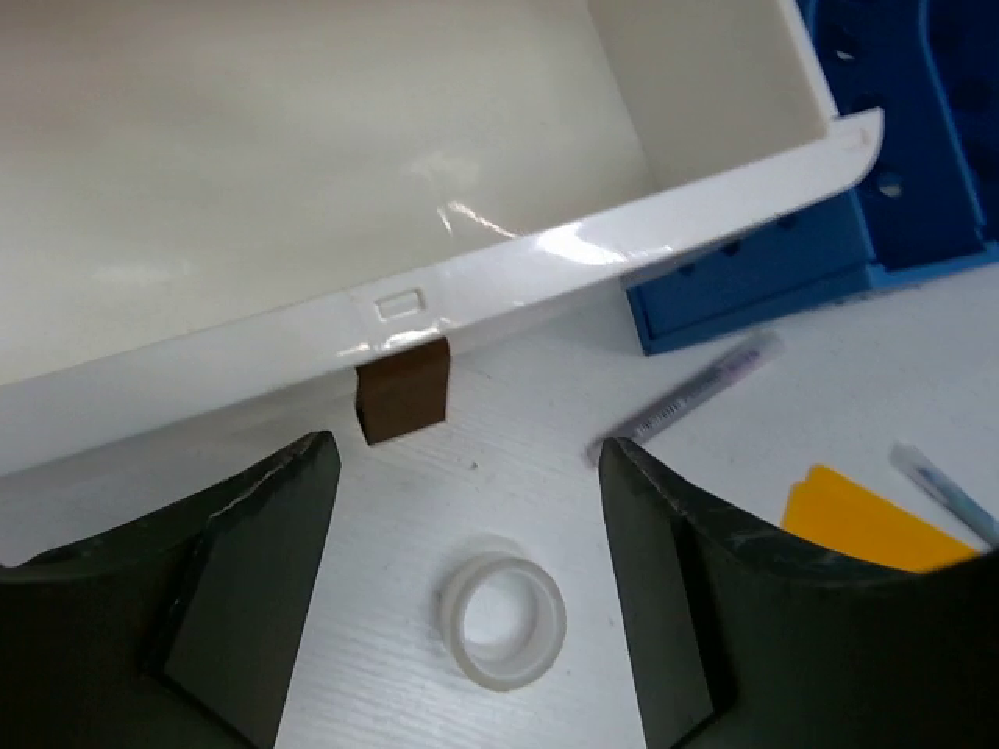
If this picture were rotated 90 degrees counterclockwise, which of the brown handle or the tape roll would be further left? the brown handle
In a y-up frame laid over the photo, is the y component of the offset vector from the tape roll toward the brown handle positive or negative? positive
For an observer way out past the tape roll and the brown handle, facing the camera, which would be the foreground object, the tape roll or the brown handle? the tape roll
